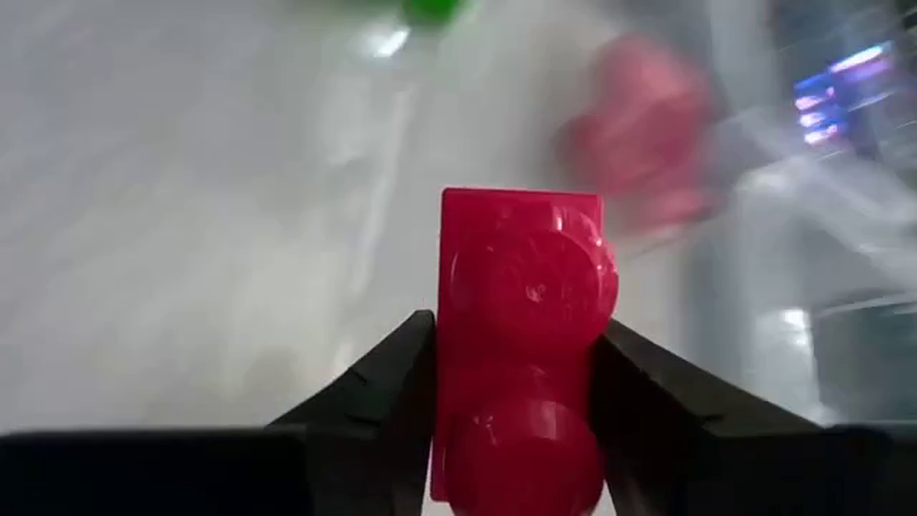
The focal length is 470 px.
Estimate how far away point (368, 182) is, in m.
0.276
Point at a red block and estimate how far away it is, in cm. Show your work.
Pixel: (526, 265)
Edge pixels: (437, 351), (588, 356)
Size in the image = sqrt((588 - 437)**2 + (356 - 351)**2) = 151 px
True size ~ 2.8 cm
Depth = focal length * true size / size in the image = 470 * 2.8 / 151 = 8.7 cm
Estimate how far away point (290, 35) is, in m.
0.280
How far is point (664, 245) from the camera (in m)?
0.397
